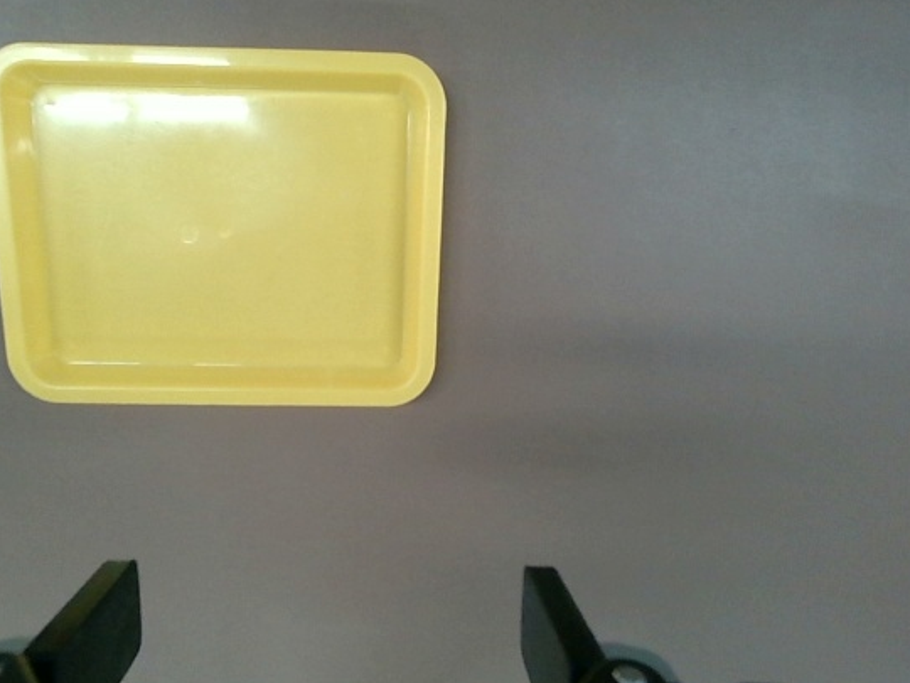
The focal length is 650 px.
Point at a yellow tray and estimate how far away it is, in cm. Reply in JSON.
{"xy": [216, 215], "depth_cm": 51.3}
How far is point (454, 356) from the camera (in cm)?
54.5
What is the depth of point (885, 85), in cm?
50.8
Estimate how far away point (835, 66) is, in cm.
50.4
